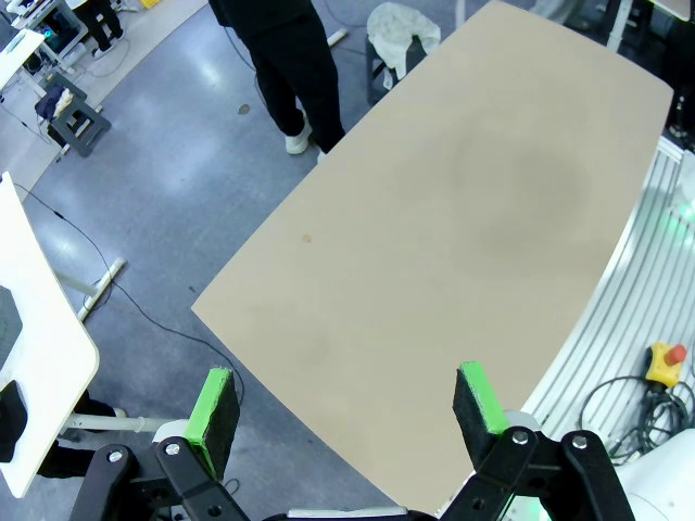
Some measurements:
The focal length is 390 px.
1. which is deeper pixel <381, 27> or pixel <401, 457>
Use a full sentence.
Of pixel <381, 27> and pixel <401, 457>, the one farther from the camera is pixel <381, 27>.
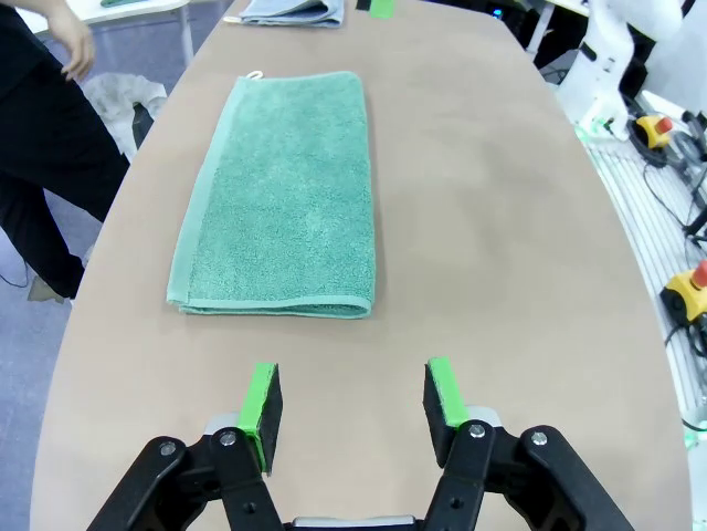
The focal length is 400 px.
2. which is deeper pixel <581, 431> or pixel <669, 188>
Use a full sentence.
Of pixel <581, 431> and pixel <669, 188>, the one farther from the camera is pixel <669, 188>.
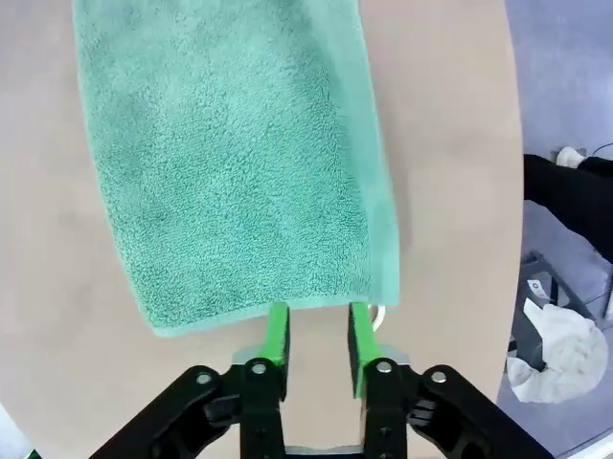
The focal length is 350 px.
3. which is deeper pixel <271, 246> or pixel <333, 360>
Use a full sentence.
Of pixel <271, 246> and pixel <333, 360>, the one farther from the camera is pixel <333, 360>.
